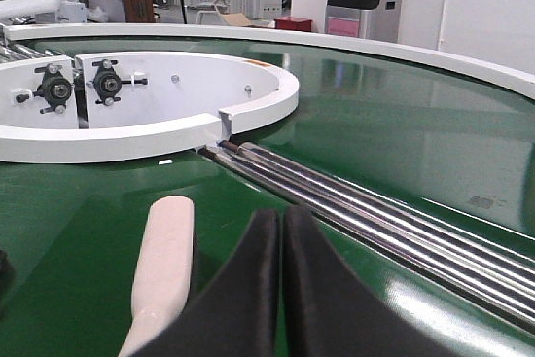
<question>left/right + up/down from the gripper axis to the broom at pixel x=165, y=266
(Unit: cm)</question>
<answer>7.4 cm left, then 13.7 cm down</answer>
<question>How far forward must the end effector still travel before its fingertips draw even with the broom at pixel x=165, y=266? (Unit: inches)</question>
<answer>6.7 in</answer>
